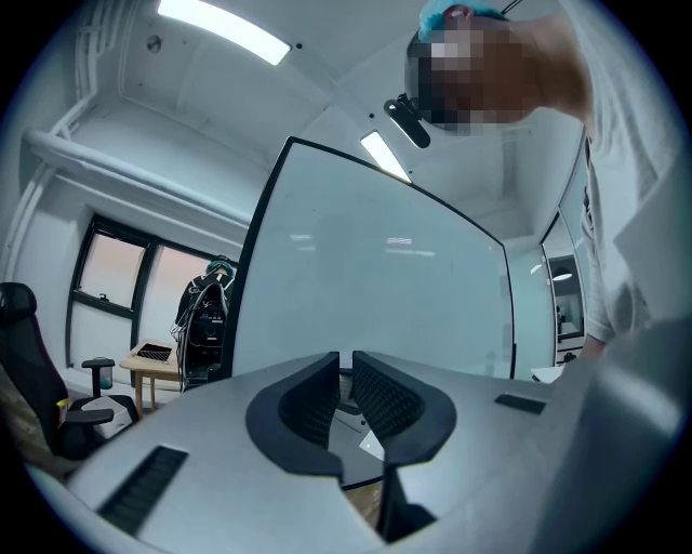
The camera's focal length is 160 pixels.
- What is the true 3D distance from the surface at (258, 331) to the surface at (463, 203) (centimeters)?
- 334.4 centimeters
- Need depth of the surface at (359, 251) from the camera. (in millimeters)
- 367 millimeters
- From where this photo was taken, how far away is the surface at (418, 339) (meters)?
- 0.381 meters
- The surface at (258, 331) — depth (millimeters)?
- 258 millimeters
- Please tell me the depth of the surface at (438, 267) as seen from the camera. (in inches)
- 18.0 inches
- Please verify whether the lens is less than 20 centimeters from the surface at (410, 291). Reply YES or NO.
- NO
